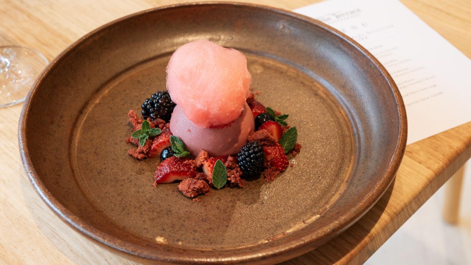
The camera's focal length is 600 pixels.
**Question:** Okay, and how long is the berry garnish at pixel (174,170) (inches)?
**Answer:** Looks like 1.0 in.

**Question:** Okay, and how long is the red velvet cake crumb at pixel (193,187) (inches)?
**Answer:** Looks like 0.8 in.

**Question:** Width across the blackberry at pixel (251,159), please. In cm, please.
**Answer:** Probably around 1.8 cm.

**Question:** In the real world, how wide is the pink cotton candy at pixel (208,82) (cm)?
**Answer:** I'd put it at 5.6 cm.

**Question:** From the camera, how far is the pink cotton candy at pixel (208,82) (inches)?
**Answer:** Roughly 14.3 in from the viewpoint.

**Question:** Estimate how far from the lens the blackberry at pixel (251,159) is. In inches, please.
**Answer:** 15.0 in.

